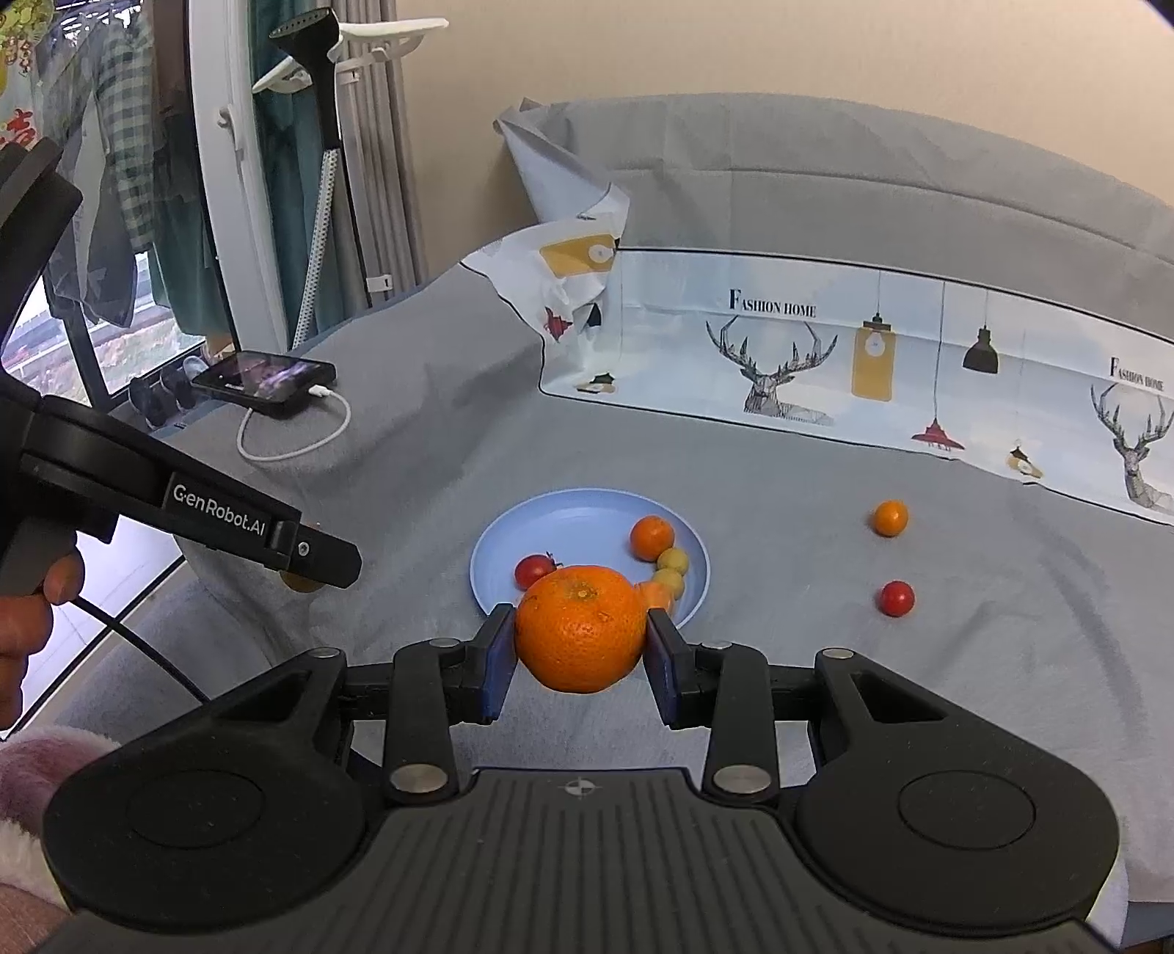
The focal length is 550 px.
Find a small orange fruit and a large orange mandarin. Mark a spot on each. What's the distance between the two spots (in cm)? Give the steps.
Small orange fruit: pixel (654, 534), depth ≈ 46.1 cm
Large orange mandarin: pixel (580, 621), depth ≈ 12.1 cm
Gap across the image ≈ 6.1 cm
Depth gap = 46.1 - 12.1 = 34.0 cm
Total distance = sqrt(gap across the image^2 + depth gap^2) = sqrt(6.1^2 + 34.0^2) = 34.5 cm
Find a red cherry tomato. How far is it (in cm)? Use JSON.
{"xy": [894, 601], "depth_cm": 39.8}
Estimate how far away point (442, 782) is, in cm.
5.7
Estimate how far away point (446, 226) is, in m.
1.07
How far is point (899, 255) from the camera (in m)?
0.60
